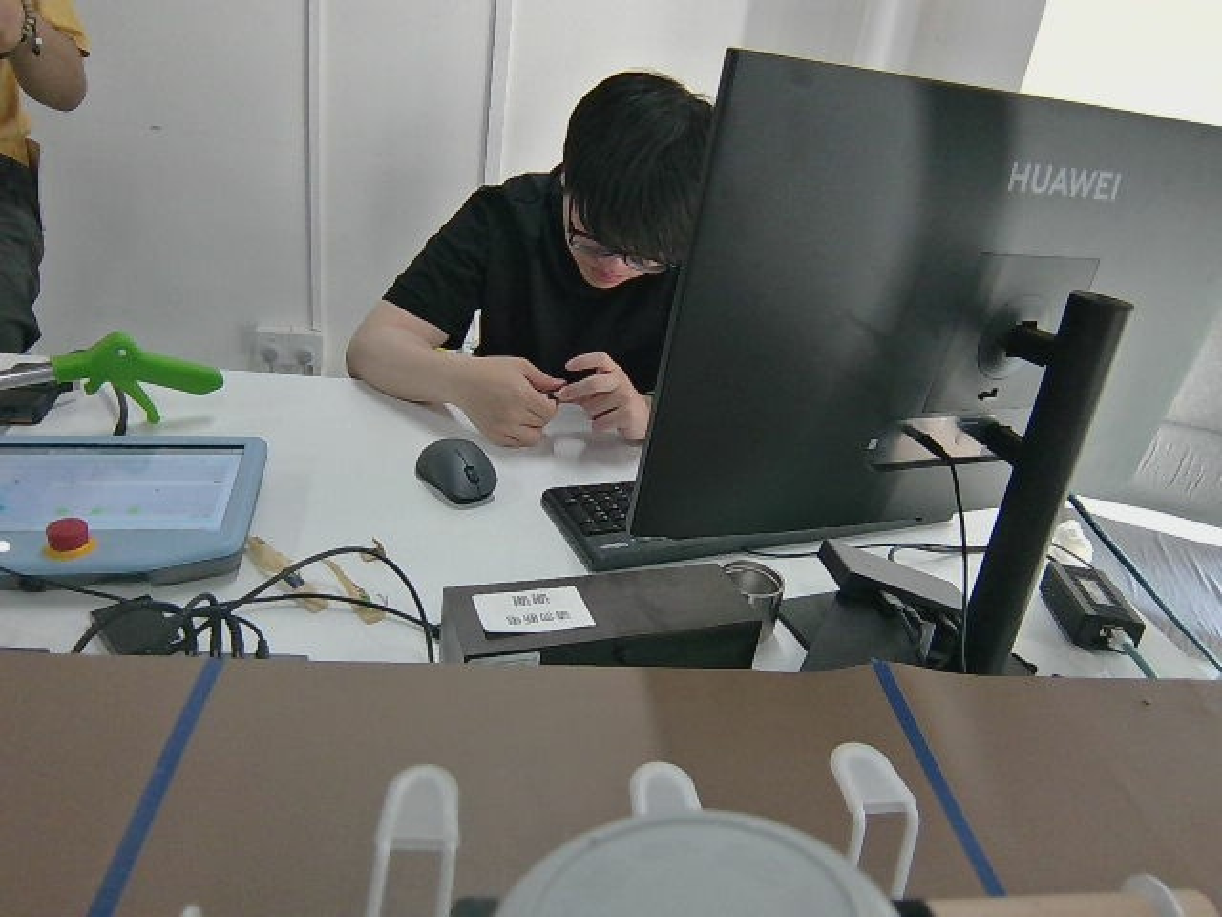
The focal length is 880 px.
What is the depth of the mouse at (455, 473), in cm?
95.0
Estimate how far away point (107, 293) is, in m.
2.236
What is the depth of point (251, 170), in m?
2.149
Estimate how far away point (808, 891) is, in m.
0.118
